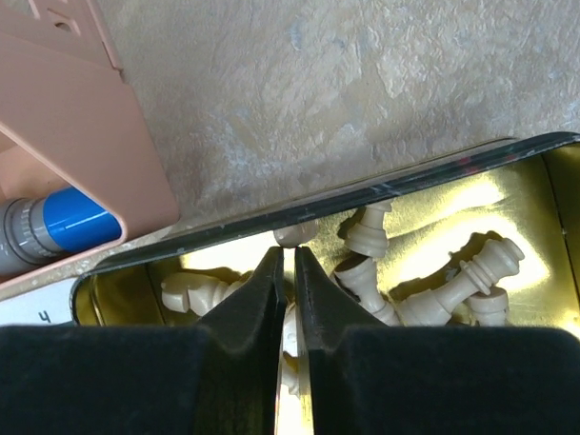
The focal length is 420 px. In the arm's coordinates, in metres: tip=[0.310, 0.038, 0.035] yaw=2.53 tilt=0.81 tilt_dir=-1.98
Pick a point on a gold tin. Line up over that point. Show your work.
Gold tin: at (542, 189)
Spot straight below the gripper: (302, 242)
Gap right in the image ≈ 0.091 m
Gap up in the image ≈ 0.024 m
Image right, in the arm's axes = (cos(yaw), sin(yaw)) = (cos(2.53), sin(2.53)) = (-0.819, 0.574)
Image up, in the arm's axes = (-sin(yaw), cos(yaw)) = (-0.574, -0.819)
Move = gap right × image right + gap up × image up = 0.091 × (-0.819, 0.574) + 0.024 × (-0.574, -0.819) = (-0.088, 0.033) m
New position = tip + move = (0.310, 0.038) + (-0.088, 0.033) = (0.222, 0.071) m
Distance to move = √((-0.088)² + 0.033²) = 0.094 m
Lined up before the move (within 0.02 m)? 0.094 ≥ 0.02, so no
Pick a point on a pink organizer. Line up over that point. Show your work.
Pink organizer: at (14, 123)
Spot straight below the gripper: (302, 242)
Gap right in the image ≈ -0.064 m
Gap up in the image ≈ 0.044 m
Image right, in the arm's axes = (cos(yaw), sin(yaw)) = (cos(2.53), sin(2.53)) = (-0.819, 0.574)
Image up, in the arm's axes = (-sin(yaw), cos(yaw)) = (-0.574, -0.819)
Move = gap right × image right + gap up × image up = -0.064 × (-0.819, 0.574) + 0.044 × (-0.574, -0.819) = (0.027, -0.073) m
New position = tip + move = (0.310, 0.038) + (0.027, -0.073) = (0.337, -0.035) m
Distance to move = √(0.027² + (-0.073)²) = 0.078 m
Lined up before the move (within 0.02 m)? 0.078 ≥ 0.02, so no
